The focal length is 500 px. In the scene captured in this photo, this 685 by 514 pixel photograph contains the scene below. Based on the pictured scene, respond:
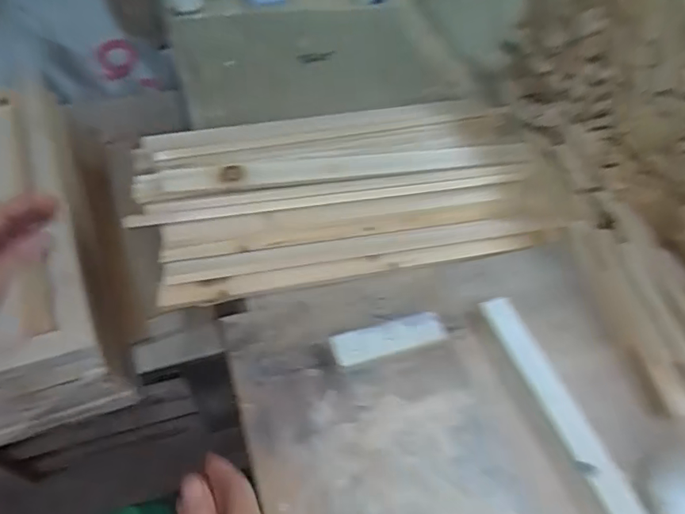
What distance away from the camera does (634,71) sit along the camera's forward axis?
560 mm

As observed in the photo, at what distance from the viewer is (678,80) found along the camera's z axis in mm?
529

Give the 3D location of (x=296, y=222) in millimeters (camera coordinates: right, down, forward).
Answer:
(-49, -37, 529)

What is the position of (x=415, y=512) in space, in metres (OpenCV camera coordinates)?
(0.058, 0.200, 0.390)

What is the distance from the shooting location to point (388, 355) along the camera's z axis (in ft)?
1.508

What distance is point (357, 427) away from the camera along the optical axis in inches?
16.67

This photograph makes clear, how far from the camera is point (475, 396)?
0.454 m

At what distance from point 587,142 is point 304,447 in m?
0.519

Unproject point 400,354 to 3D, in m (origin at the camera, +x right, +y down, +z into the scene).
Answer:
(0.054, 0.091, 0.461)

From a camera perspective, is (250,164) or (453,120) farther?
(453,120)

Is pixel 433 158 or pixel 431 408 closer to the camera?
pixel 431 408

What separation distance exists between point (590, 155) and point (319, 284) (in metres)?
0.398

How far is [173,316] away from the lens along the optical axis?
71.5 centimetres

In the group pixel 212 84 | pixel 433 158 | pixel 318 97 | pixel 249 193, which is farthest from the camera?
pixel 318 97

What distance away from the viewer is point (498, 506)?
0.403 metres

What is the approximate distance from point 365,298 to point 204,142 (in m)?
0.272

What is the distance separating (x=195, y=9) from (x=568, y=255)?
679 millimetres

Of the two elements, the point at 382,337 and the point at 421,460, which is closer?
the point at 421,460

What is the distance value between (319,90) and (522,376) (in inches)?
23.84

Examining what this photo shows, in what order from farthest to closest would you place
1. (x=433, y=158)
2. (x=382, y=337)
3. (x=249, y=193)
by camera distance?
1. (x=433, y=158)
2. (x=249, y=193)
3. (x=382, y=337)

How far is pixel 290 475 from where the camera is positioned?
39.8cm

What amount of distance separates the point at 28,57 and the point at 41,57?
23 mm

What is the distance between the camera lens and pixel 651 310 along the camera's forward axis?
0.496 meters
